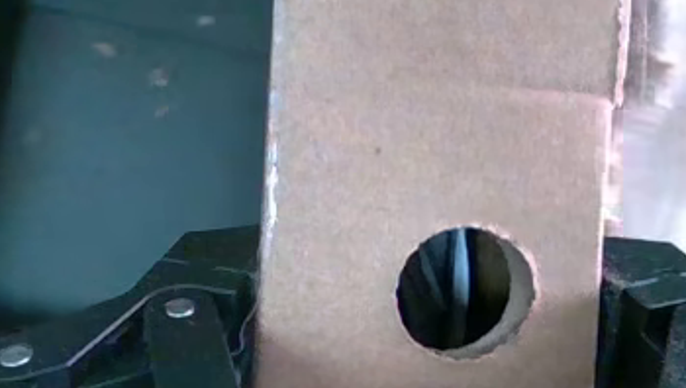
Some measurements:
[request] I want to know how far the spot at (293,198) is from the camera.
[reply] 12.3cm
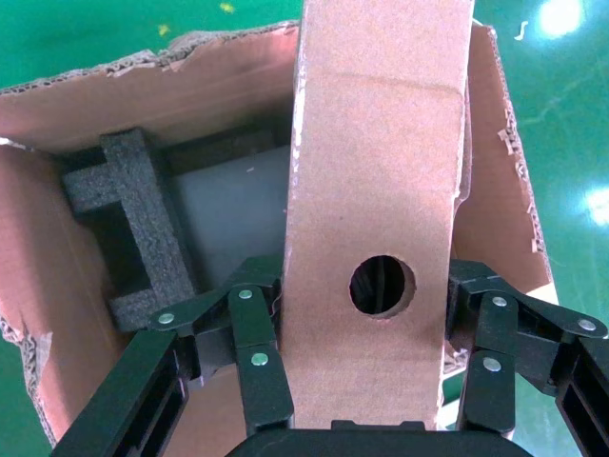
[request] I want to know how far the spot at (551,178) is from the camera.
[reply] 55.6cm
